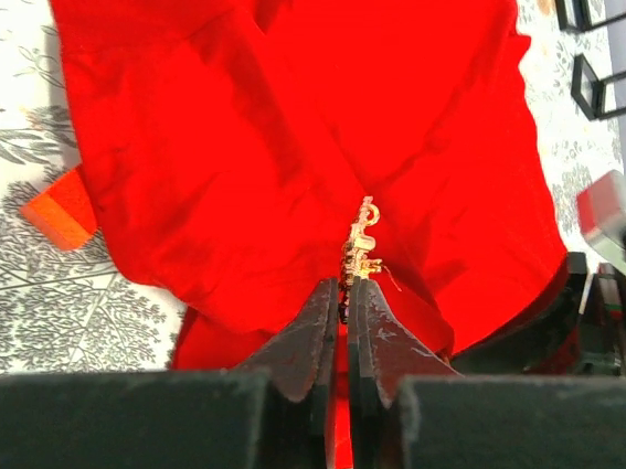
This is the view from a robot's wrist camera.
more distant: the spot at pixel (600, 343) or the spot at pixel (617, 91) = The spot at pixel (617, 91).
less depth (the spot at pixel (51, 54) vs the spot at pixel (565, 208)) = The spot at pixel (51, 54).
distance from the spot at pixel (596, 227) to the spot at pixel (88, 342) = 23.4 cm.
the spot at pixel (505, 87) camera distance = 48.4 cm.
